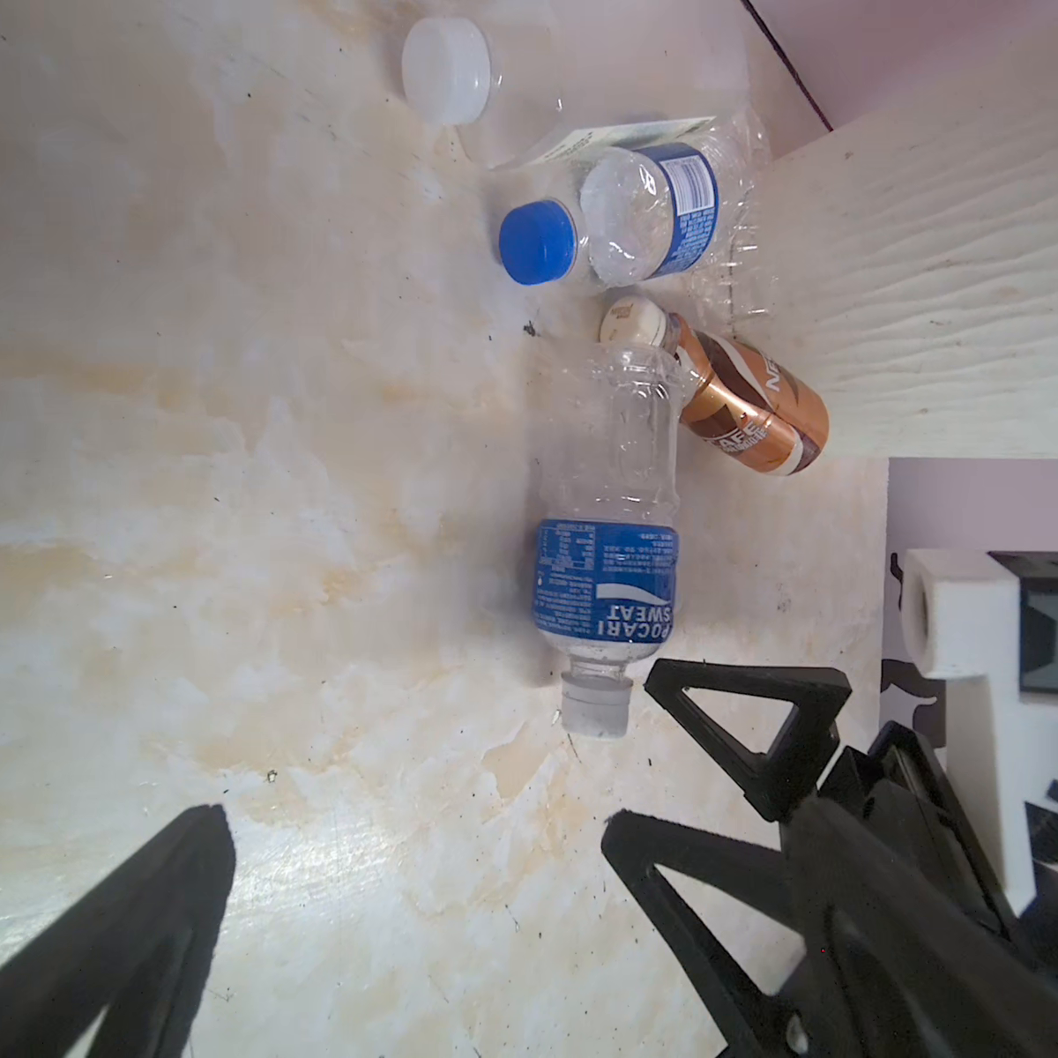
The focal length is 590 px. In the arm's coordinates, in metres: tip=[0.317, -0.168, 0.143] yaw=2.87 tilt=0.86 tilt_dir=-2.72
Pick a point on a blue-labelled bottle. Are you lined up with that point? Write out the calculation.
Blue-labelled bottle: at (607, 549)
Spot straight below the gripper: (225, 685)
Error right in the picture ≈ 0.135 m
Error up in the picture ≈ 0.040 m
Picture right, in the arm's axes = (cos(yaw), sin(yaw)) = (cos(2.87), sin(2.87)) = (-0.963, 0.268)
Picture up, in the arm's axes = (-sin(yaw), cos(yaw)) = (-0.268, -0.963)
Move = error right × picture right + error up × picture up = 0.135 × (-0.963, 0.268) + 0.040 × (-0.268, -0.963) = (-0.141, -0.002) m
New position = tip + move = (0.317, -0.168) + (-0.141, -0.002) = (0.176, -0.170) m
Length of the move = √((-0.141)² + (-0.002)²) = 0.141 m
Lined up (within 0.02 m)? 0.141 ≥ 0.02, so no
